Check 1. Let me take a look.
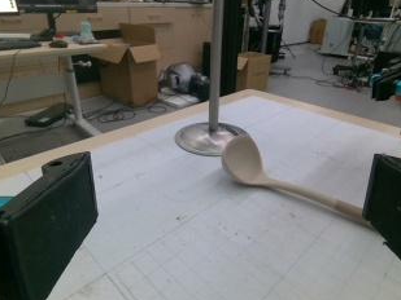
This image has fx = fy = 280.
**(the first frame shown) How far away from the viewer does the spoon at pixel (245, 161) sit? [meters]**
0.42 meters

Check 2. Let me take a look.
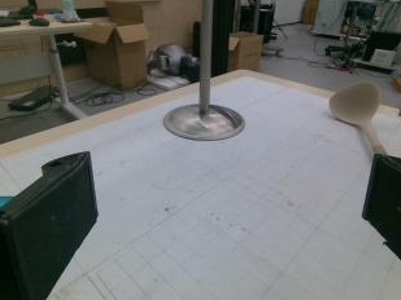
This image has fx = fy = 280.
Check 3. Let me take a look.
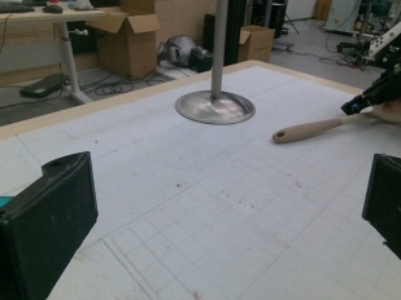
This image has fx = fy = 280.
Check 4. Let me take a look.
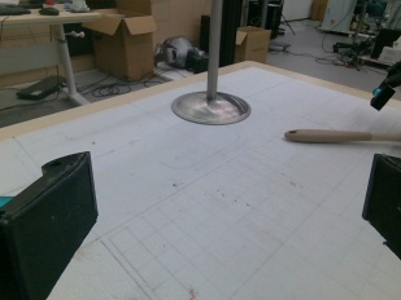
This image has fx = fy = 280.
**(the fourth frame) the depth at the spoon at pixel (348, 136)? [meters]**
0.44 meters

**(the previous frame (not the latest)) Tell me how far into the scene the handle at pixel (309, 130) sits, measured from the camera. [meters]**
0.44 meters

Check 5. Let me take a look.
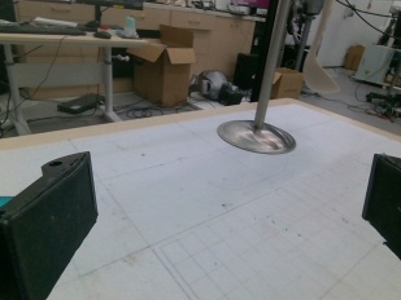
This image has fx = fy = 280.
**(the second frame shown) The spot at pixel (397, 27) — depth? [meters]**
3.01 meters

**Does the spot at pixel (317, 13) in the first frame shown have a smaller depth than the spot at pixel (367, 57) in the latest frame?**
no

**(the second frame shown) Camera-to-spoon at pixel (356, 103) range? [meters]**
0.54 meters

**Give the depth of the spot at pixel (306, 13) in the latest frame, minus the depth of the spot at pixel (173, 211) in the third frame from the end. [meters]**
3.08 meters

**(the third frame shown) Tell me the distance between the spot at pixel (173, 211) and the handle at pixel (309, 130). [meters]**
0.26 meters

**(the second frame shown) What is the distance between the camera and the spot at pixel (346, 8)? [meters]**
3.77 meters

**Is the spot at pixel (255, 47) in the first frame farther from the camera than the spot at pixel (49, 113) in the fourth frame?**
yes

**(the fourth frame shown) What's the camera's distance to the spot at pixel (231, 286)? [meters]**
0.23 meters

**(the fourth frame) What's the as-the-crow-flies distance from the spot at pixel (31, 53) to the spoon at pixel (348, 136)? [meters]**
1.93 meters

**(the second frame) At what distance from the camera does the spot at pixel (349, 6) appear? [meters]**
3.71 meters

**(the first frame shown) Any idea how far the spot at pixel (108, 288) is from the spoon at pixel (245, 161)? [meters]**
0.25 meters

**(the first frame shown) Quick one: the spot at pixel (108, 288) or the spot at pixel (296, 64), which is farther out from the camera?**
the spot at pixel (296, 64)

